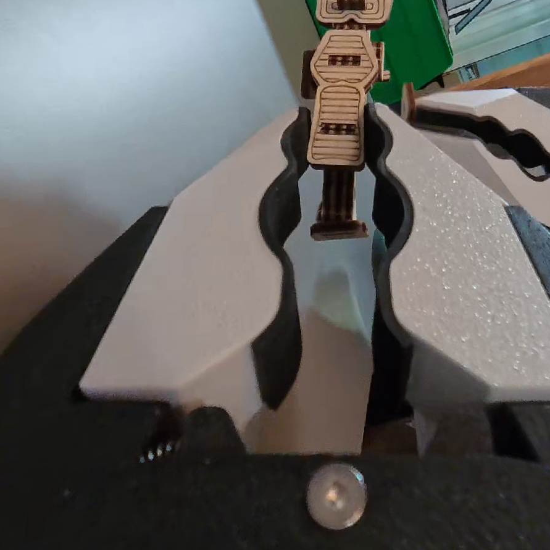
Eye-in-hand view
What's the distance to point [405, 140] from the camera position?
=> 4.2 inches
Estimate the camera's range to point [37, 442].
=> 2.7 inches
Tell me how far into the scene point [203, 449] sits, measured from the camera.
=> 2.6 inches
which one closer to camera, point [27, 44] or point [476, 528]?
=> point [476, 528]
How far off is point [212, 205] from whoever took this picture?
=> 3.8 inches
What's the distance from my viewpoint to point [173, 426]?
=> 2.8 inches
Checking: how far is point [476, 528] from point [405, 140]?
=> 3.1 inches
